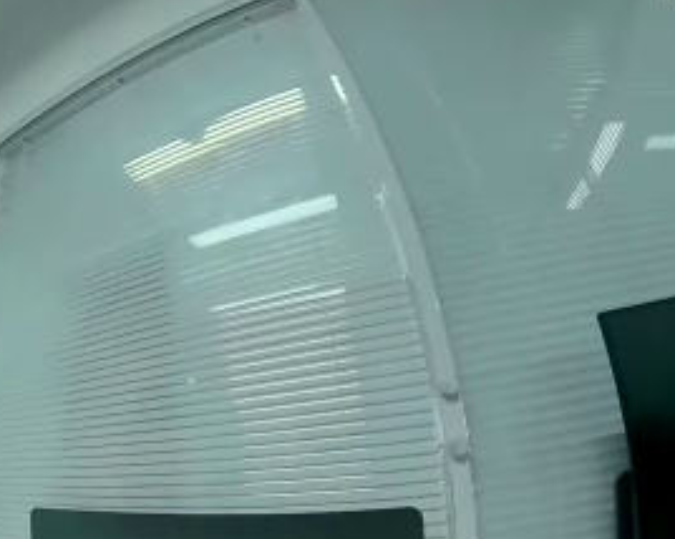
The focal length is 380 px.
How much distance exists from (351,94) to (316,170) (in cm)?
21.3

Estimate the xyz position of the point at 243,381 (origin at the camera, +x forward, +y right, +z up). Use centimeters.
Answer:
(64.1, -15.8, -19.4)

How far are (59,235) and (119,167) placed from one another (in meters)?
0.25

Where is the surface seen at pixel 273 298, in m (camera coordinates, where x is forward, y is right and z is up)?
(0.704, -0.114, -0.051)

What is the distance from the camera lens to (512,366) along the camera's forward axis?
622mm

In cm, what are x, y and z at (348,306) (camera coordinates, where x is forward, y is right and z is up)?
(68.5, 2.0, -6.2)

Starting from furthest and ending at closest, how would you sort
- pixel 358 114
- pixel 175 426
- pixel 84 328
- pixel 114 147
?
pixel 114 147
pixel 358 114
pixel 84 328
pixel 175 426

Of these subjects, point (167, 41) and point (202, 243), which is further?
point (167, 41)

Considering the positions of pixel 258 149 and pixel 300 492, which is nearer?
pixel 300 492

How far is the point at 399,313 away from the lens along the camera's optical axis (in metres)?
0.67

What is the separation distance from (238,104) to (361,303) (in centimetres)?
59.0

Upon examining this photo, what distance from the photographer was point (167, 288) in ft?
2.42

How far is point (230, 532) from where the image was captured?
49.7 cm

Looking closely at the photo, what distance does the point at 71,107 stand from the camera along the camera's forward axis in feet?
3.53

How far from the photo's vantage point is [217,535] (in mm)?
495

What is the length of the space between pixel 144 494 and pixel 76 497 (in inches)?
7.11

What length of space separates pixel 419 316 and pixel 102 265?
27.28 inches

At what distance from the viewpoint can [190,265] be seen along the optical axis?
754 millimetres

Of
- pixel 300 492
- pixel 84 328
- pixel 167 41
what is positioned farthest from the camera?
pixel 167 41

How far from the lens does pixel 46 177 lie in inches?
38.11

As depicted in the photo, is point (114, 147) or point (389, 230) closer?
point (389, 230)

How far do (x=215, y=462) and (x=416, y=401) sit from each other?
0.35m

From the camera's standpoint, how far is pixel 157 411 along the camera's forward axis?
2.054 ft
